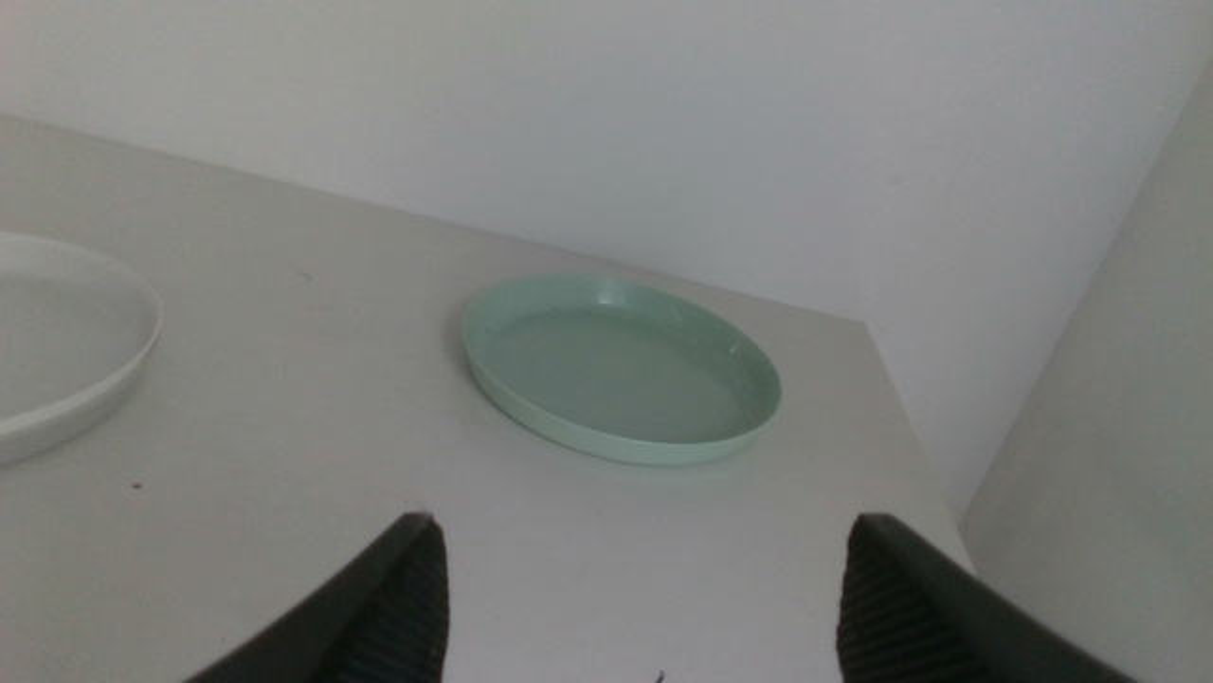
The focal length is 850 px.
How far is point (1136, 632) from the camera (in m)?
0.532
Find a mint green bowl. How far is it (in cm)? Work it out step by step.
Position in the image: (609, 363)
Edge pixels: (462, 331), (775, 409)
Span in the image = √((775 − 462)² + (409 − 331)²) = 323 px
Physical span ≈ 18.1 cm
Depth = focal length × physical span ÷ span in the image = 850 × 18.1 ÷ 323 = 47.6 cm
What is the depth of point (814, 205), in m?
0.629
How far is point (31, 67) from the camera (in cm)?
62.2
